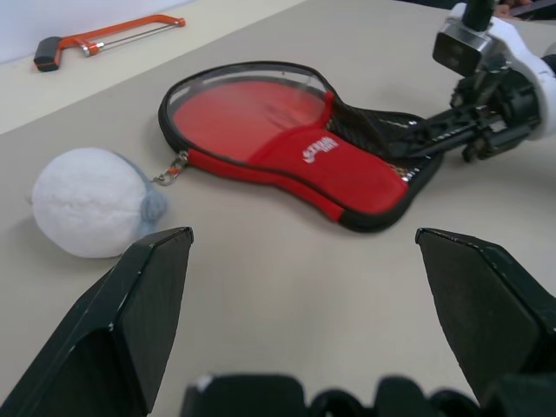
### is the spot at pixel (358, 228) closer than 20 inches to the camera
Yes.

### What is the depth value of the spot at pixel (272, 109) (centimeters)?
35.7

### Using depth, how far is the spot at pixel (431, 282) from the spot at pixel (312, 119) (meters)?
0.270

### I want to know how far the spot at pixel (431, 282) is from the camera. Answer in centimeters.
9.6

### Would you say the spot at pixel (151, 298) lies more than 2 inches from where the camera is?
Yes.

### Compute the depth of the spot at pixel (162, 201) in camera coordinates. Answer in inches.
9.7

